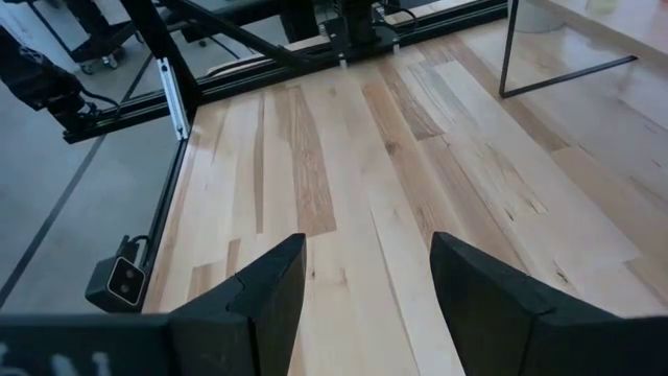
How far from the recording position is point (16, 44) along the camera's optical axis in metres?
0.602

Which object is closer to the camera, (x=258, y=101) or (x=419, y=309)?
(x=419, y=309)

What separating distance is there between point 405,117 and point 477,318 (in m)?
0.466

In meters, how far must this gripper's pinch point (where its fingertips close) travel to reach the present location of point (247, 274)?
0.045

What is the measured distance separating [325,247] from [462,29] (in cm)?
54.7

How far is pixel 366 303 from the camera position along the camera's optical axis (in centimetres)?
32.7

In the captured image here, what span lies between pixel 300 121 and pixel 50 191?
2.711 m

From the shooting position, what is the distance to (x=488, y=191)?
38.3cm

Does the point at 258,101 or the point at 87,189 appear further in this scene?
the point at 87,189

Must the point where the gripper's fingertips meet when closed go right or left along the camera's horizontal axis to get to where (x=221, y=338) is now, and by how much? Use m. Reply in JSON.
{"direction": "left", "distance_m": 0.027}

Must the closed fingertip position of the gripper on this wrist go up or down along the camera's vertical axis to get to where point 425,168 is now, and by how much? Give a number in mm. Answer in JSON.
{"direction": "up", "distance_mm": 46}

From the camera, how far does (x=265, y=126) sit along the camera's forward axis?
1.939ft

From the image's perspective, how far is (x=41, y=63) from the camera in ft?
2.072

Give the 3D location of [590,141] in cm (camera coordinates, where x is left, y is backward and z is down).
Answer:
(-30.0, -39.8, -5.8)

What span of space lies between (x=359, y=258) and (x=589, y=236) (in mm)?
222

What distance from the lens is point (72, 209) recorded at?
2210mm

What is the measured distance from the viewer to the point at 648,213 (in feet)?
1.055

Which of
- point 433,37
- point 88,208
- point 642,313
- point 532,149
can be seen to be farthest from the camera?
point 88,208

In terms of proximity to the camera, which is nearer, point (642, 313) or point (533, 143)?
point (642, 313)

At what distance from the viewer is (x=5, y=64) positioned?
1.992 feet

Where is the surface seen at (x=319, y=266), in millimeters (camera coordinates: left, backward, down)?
(19, -367, 83)

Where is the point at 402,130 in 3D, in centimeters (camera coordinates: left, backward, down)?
(-9.5, -49.5, -8.8)

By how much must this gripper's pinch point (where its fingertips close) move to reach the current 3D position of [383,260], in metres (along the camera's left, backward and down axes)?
(-0.038, -0.245, 0.055)

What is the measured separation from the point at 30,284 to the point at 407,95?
2.282 meters

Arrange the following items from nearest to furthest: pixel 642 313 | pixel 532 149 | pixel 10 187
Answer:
pixel 642 313, pixel 532 149, pixel 10 187

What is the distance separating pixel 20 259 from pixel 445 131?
2.561 m

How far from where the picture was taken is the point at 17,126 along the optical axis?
11.048 feet
